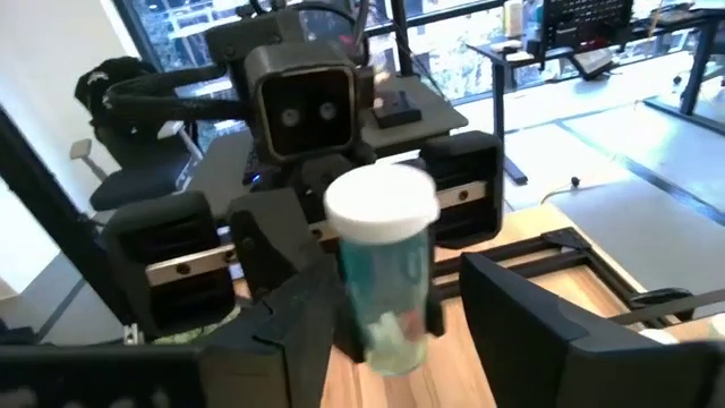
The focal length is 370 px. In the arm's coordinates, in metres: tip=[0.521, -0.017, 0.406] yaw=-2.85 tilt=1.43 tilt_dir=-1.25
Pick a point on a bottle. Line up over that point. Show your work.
Bottle: at (383, 283)
Going straight down, the gripper lands at: (405, 266)
Offset right in the image ~ -0.005 m
Offset up in the image ~ -0.018 m
Image right, in the arm's axes = (cos(yaw), sin(yaw)) = (cos(-2.85), sin(-2.85)) = (-0.958, -0.287)
Image up, in the arm's axes = (-sin(yaw), cos(yaw)) = (0.287, -0.958)
Move = offset right * image right + offset up * image up = -0.005 * (-0.958, -0.287) + (-0.018) * (0.287, -0.958) = (0.000, 0.019) m
Goal = tip + move = (0.521, -0.017) + (0.000, 0.019) = (0.521, 0.002) m
Length of the move = sqrt(0.000**2 + 0.019**2) = 0.019 m
Lined up to begin with (within 0.02 m)? 0.019 < 0.02, so yes
